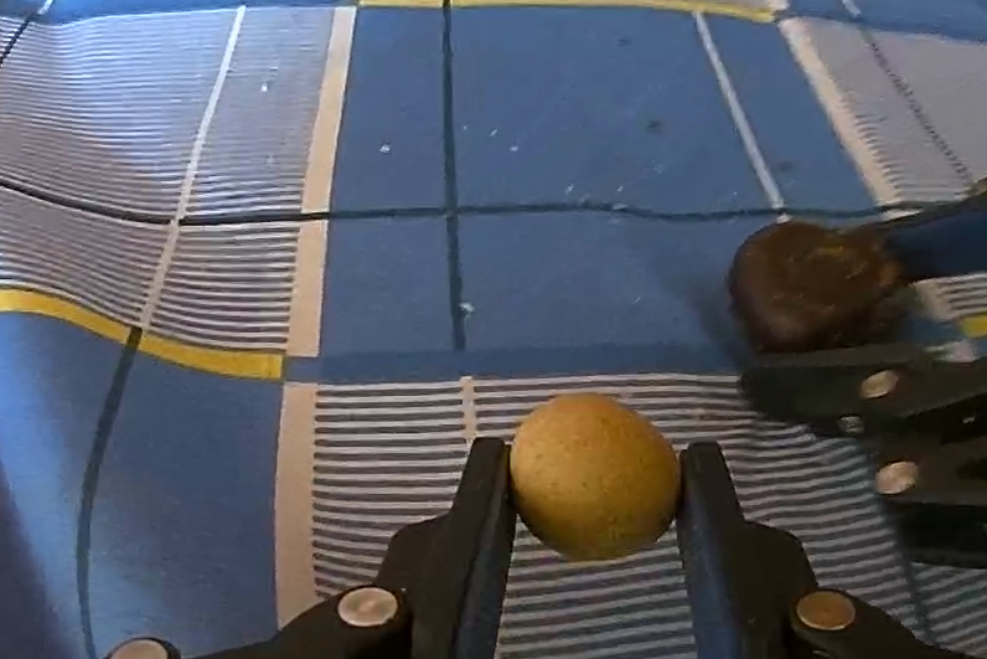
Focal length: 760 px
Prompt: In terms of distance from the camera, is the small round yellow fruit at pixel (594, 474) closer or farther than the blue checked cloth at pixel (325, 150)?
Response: closer

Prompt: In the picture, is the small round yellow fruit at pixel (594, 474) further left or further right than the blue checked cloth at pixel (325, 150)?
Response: right

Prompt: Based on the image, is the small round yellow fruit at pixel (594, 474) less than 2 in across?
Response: Yes.

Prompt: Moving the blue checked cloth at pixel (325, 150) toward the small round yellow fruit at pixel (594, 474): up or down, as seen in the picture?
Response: down

